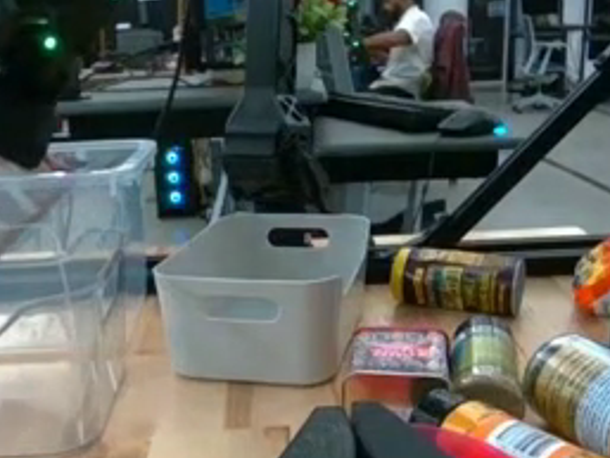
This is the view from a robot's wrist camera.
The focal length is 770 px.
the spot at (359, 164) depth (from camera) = 47.7 in
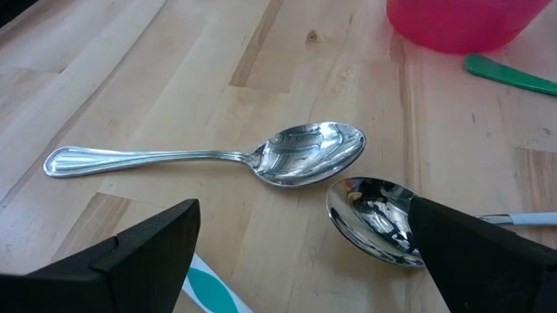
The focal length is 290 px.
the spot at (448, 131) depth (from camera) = 7.0 in
